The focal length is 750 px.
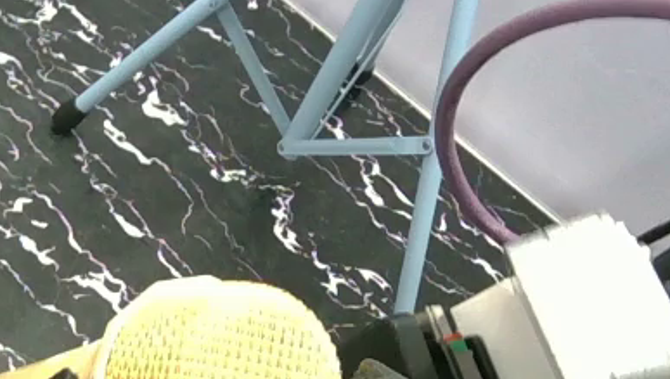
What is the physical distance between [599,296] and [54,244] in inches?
15.43

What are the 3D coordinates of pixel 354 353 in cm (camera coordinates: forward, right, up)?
(21.8, 0.5, -4.7)

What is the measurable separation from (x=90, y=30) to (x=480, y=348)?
527 mm

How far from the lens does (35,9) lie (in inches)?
24.91

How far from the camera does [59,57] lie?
0.61 metres

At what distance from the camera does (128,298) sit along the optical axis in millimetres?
483

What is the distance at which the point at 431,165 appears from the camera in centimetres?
50.2

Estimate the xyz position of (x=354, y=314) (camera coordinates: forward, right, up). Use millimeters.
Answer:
(565, 13, -93)

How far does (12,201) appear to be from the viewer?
0.49 m

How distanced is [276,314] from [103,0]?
608 millimetres

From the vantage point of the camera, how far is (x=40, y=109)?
1.830ft

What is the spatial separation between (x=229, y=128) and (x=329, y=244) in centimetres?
13.2

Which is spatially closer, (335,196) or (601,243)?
(601,243)

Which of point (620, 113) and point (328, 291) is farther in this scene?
point (620, 113)

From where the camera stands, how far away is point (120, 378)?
0.14 metres

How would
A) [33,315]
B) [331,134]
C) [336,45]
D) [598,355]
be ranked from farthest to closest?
[331,134], [336,45], [33,315], [598,355]

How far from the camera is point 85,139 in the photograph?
1.833 ft

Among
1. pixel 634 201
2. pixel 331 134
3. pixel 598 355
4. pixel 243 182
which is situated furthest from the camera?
pixel 634 201

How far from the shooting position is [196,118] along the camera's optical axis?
630 mm

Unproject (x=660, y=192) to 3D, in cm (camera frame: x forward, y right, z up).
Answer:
(74.7, 28.2, -0.7)

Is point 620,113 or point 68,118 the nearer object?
point 68,118

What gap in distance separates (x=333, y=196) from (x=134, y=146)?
0.559 feet

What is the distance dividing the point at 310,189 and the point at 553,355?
1.527 ft
